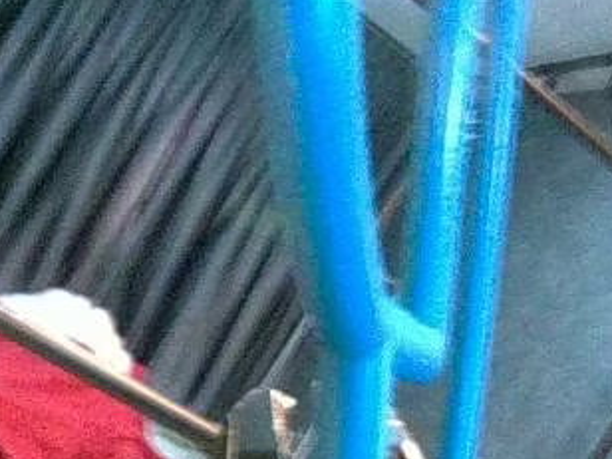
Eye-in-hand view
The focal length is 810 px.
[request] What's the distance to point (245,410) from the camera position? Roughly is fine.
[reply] 0.09 m
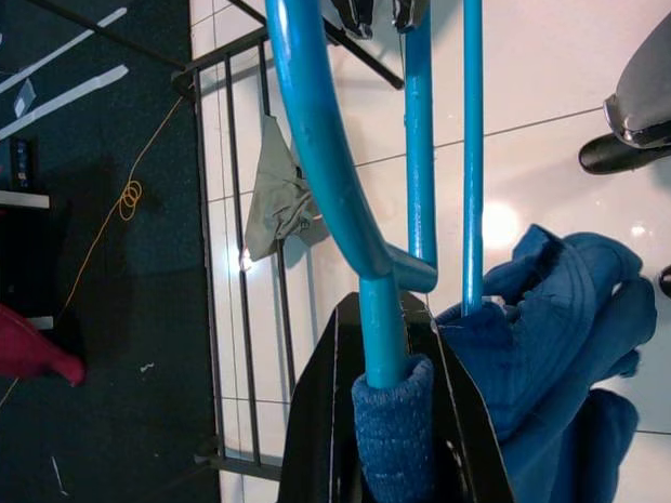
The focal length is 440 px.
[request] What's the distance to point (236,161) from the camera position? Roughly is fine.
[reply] 1.15 m
